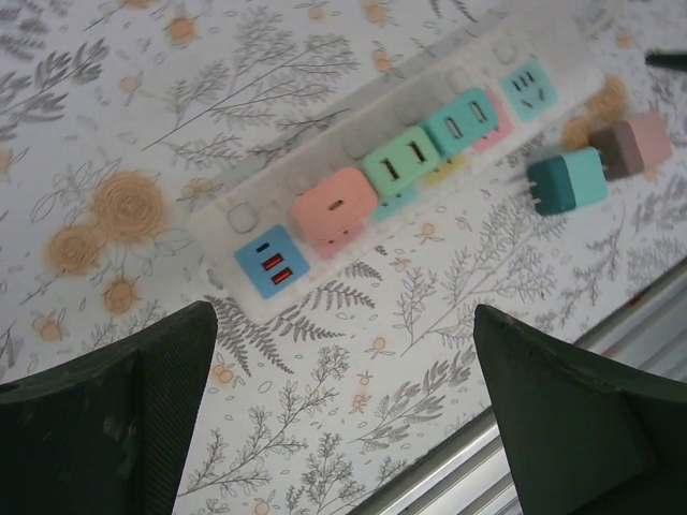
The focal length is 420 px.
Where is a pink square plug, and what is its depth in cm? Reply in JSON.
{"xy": [334, 203], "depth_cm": 21.9}
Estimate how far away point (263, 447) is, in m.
0.282
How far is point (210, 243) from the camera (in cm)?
24.5
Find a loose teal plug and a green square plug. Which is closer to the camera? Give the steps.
Loose teal plug: pixel (569, 179), depth ≈ 29.7 cm
Green square plug: pixel (400, 160), depth ≈ 22.1 cm
Depths: 22.1 < 29.7
Closer: green square plug
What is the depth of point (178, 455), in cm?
11.7
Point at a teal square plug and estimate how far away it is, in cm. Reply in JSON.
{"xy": [464, 121], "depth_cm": 22.7}
